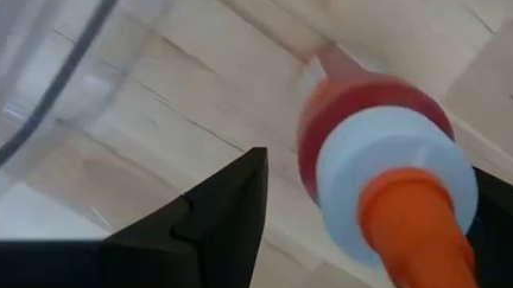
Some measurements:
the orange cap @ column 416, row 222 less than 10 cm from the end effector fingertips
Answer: Yes
